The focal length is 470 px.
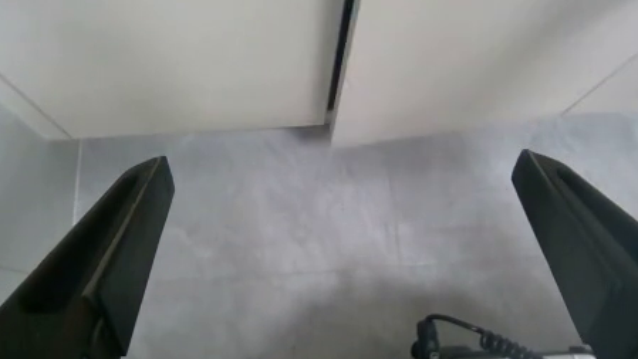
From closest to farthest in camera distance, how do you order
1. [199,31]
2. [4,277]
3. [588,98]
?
[199,31] < [4,277] < [588,98]

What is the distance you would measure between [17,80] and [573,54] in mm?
672

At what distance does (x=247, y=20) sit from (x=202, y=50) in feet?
0.23

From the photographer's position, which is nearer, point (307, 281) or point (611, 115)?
point (307, 281)

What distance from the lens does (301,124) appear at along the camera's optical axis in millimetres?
716

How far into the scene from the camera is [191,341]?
71.5cm

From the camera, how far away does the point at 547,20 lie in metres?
0.52

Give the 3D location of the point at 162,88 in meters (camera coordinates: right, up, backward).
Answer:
(-0.195, 0.113, -0.576)

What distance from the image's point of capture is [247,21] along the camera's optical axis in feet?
1.56

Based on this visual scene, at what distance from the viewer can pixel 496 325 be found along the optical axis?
76.5 centimetres

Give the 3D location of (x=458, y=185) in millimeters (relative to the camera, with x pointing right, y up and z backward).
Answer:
(244, -10, -828)

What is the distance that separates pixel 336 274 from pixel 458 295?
0.678ft

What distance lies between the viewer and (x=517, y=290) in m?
0.78

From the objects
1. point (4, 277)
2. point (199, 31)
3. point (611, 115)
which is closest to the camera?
point (199, 31)

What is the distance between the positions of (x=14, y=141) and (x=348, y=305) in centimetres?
53.6

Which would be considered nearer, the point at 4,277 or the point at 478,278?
the point at 4,277

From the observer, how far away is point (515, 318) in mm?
771

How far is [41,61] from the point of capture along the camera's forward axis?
1.645ft

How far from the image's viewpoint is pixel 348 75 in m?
0.59

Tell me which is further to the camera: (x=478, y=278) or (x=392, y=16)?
(x=478, y=278)

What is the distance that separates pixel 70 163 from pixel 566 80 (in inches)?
29.69

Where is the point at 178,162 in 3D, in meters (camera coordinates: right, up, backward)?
(-0.241, 0.029, -0.788)

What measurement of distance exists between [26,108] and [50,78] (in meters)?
0.09
